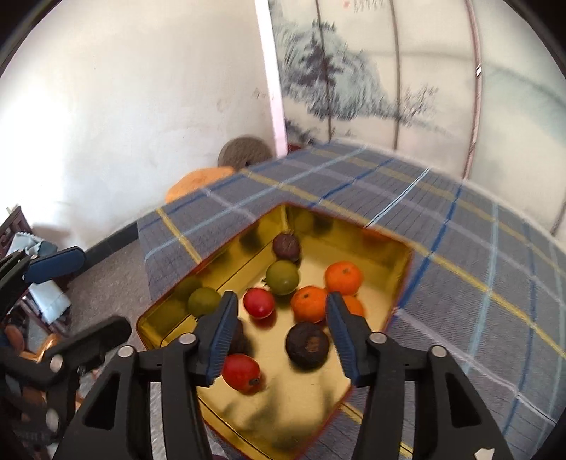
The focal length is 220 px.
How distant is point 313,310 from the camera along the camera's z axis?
185mm

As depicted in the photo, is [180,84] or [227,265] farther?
[180,84]

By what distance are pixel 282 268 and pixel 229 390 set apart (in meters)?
0.131

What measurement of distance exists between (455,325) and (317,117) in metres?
1.515

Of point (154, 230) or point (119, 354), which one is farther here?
point (154, 230)

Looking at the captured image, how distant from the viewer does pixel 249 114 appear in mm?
1526

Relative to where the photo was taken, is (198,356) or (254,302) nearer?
(198,356)

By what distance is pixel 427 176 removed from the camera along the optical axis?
42.9 cm

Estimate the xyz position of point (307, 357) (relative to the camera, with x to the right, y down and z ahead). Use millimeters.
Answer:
(21, 93, 154)

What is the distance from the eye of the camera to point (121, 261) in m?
1.265

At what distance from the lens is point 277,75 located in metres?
1.352

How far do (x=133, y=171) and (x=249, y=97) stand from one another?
40.88 inches

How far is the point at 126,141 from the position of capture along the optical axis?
3.508ft

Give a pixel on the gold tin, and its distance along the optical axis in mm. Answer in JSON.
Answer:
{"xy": [396, 269], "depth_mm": 223}

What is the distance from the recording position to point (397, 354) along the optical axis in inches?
2.43

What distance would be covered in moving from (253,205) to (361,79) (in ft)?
3.722

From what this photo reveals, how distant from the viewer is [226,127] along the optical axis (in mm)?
1472

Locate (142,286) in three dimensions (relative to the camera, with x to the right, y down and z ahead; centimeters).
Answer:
(-82.7, 27.3, 108.2)
